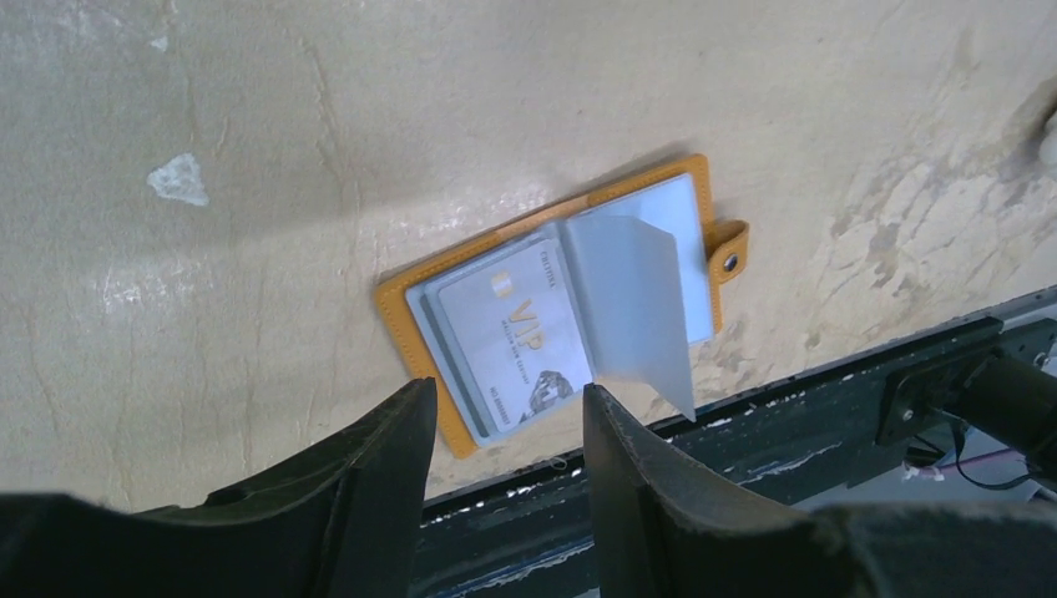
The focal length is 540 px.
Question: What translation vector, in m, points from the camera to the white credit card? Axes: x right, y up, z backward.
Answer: (-0.013, 0.000, -0.234)

